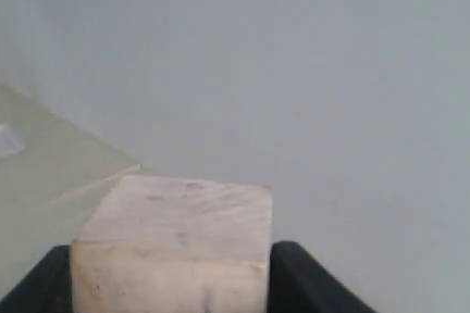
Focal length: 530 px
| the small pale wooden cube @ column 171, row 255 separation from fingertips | 0.025 meters |
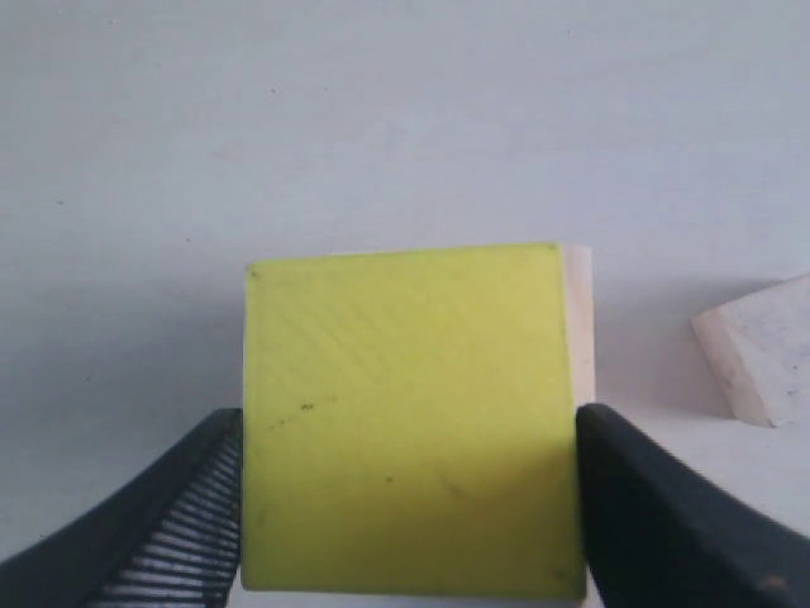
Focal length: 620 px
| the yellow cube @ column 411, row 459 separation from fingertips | 0.013 meters |
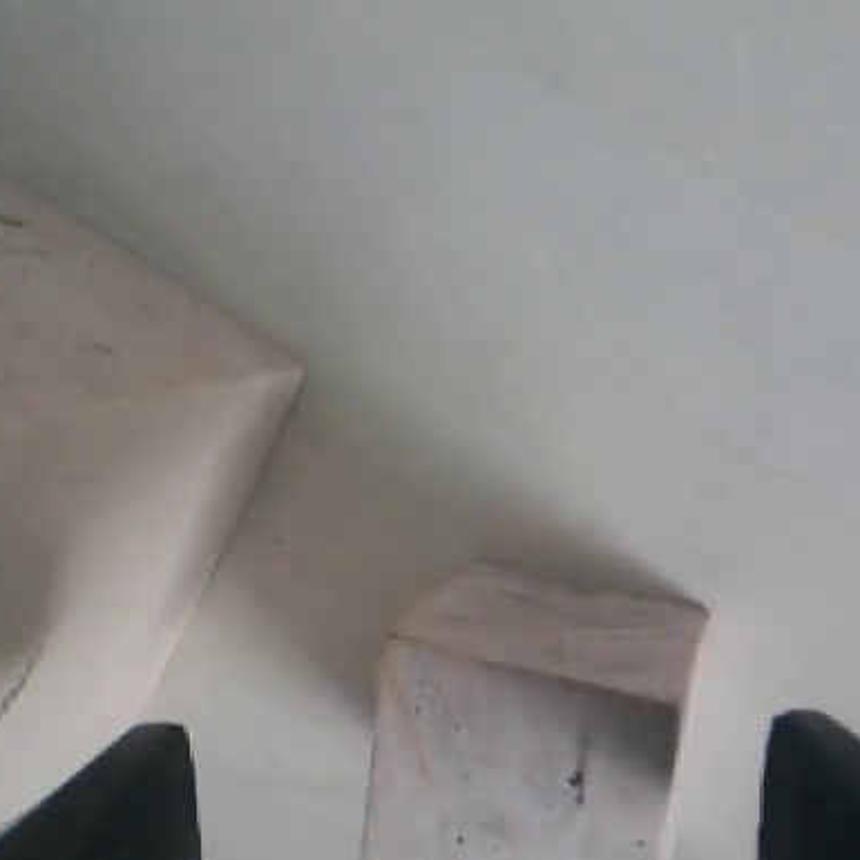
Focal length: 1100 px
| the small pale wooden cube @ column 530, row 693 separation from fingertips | 0.018 meters |
